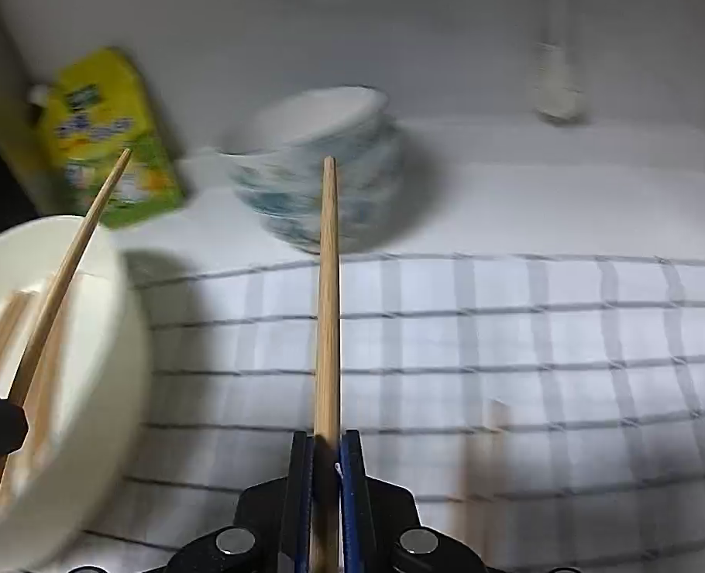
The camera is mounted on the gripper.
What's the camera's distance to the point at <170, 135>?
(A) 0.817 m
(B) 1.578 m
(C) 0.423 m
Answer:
C
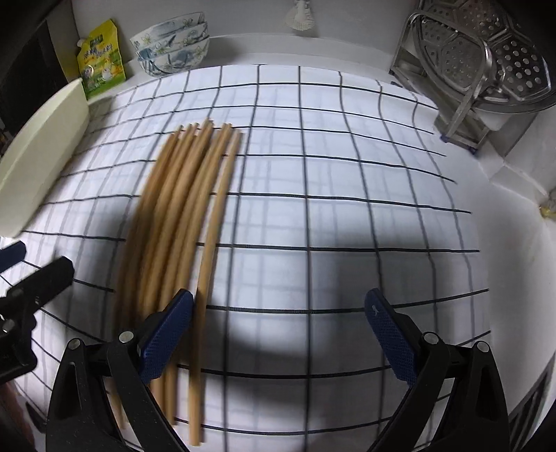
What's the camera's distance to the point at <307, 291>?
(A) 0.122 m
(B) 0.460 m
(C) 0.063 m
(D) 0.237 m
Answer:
A
